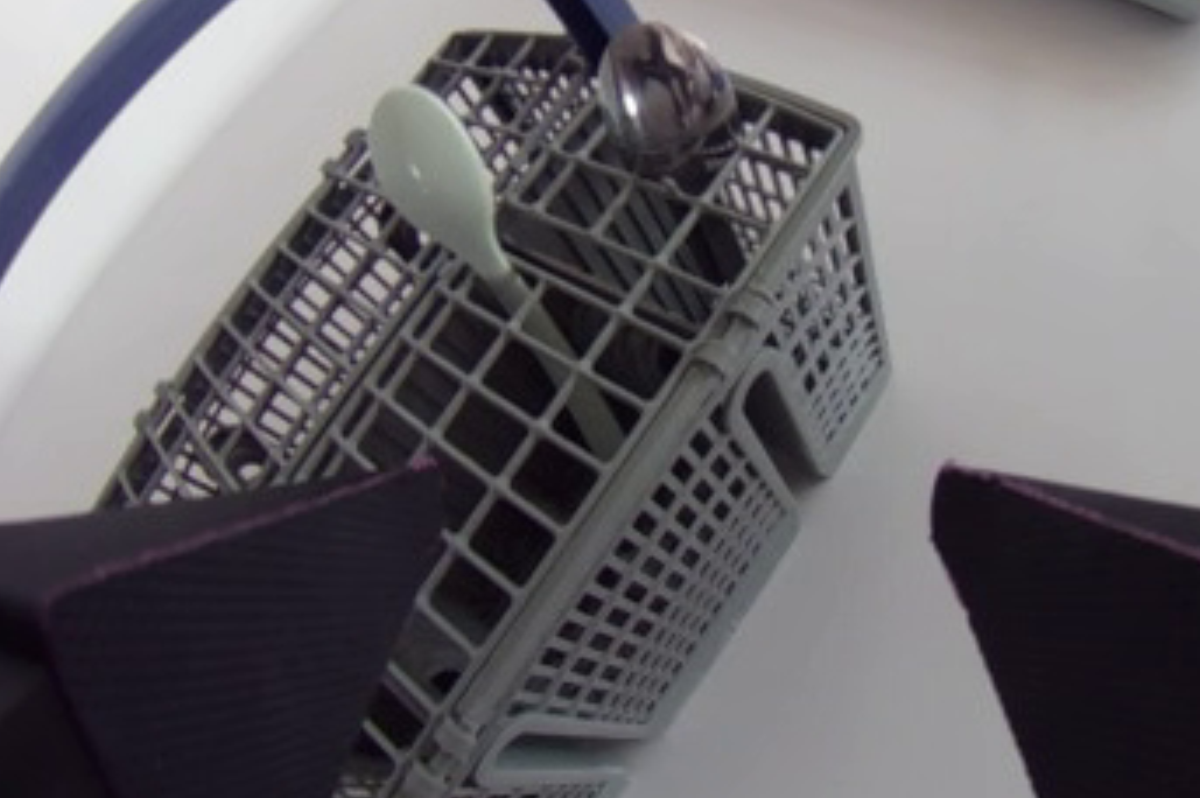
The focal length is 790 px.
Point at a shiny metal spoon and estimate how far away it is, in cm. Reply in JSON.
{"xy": [659, 82], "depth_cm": 16.6}
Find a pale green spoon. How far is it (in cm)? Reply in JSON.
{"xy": [435, 176], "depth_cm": 15.4}
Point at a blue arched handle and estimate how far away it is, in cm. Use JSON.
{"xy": [145, 40], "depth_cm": 10.8}
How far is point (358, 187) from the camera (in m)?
0.222
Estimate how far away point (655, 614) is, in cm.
18.7
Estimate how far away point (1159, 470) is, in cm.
21.6
